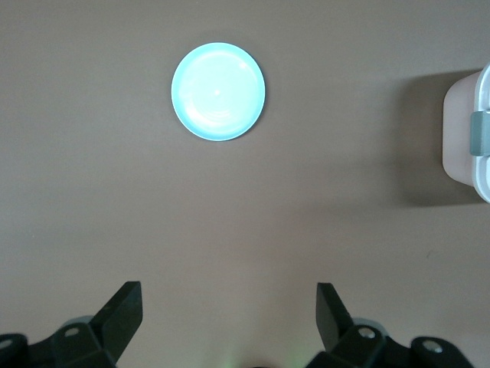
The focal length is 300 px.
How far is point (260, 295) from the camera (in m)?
0.668
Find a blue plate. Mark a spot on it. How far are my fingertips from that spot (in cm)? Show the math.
Where the fingertips would meet: pixel (228, 299), depth: about 16.4 cm
Blue plate: pixel (218, 86), depth: about 59.0 cm
Ahead = object depth - fingertip depth = 59.0 - 16.4 = 42.6 cm
Right of the fingertips: about -4.7 cm
Down from the fingertips: about -26.3 cm
Straight-line distance = sqrt(ahead^2 + right^2 + down^2) = sqrt(42.6^2 + (-4.7)^2 + (-26.3)^2) = 50.3 cm
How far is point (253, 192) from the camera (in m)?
0.628
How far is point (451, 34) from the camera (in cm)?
54.7
